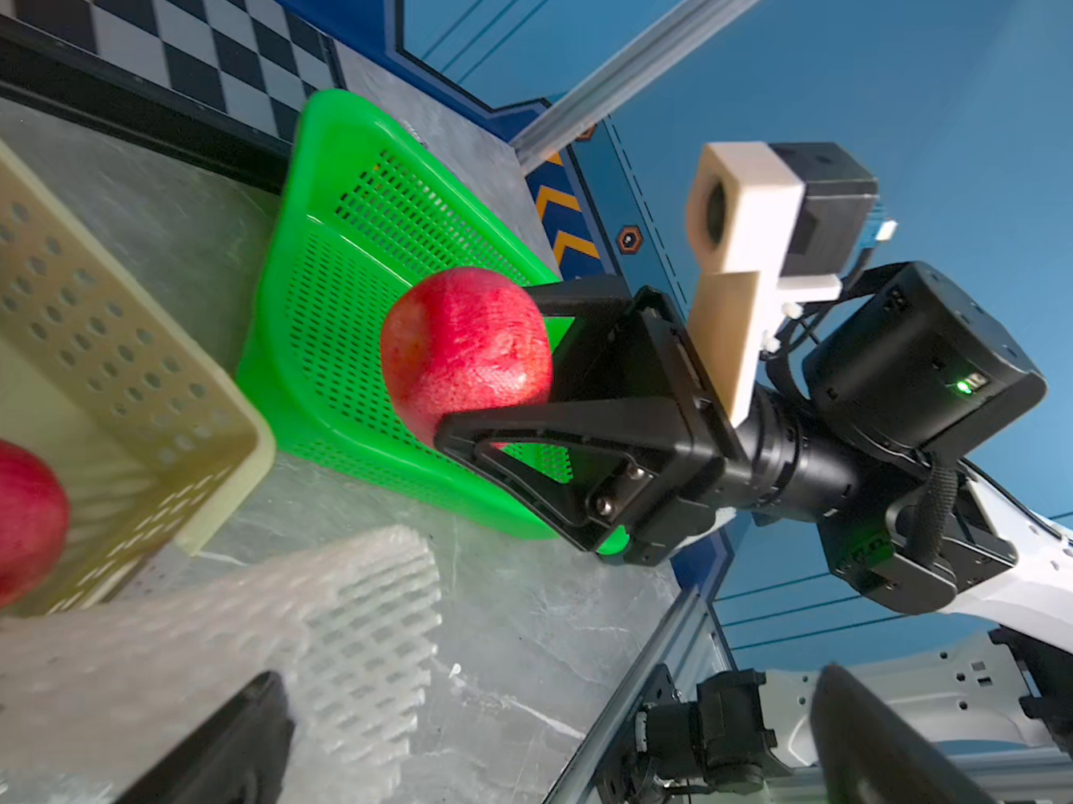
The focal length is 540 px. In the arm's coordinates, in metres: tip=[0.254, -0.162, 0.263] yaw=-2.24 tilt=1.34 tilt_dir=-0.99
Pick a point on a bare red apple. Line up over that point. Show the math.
Bare red apple: pixel (465, 348)
Going straight down, the gripper lands at: (34, 801)
Offset right in the image ~ -0.005 m (measured in the arm's xy plane; from this camera angle, the point appears right of the landing spot)
Offset up in the image ~ 0.098 m
Image right, in the arm's axes = (cos(yaw), sin(yaw)) = (cos(-2.24), sin(-2.24)) = (-0.620, -0.784)
Image up, in the arm's axes = (-sin(yaw), cos(yaw)) = (0.784, -0.620)
Move = offset right * image right + offset up * image up = -0.005 * (-0.620, -0.784) + 0.098 * (0.784, -0.620) = (0.080, -0.057) m
Goal = tip + move = (0.254, -0.162) + (0.080, -0.057) = (0.334, -0.219) m
Length of the move = sqrt(0.080**2 + (-0.057)**2) = 0.098 m
Already lined up (within 0.02 m)? 0.098 >= 0.02, so no
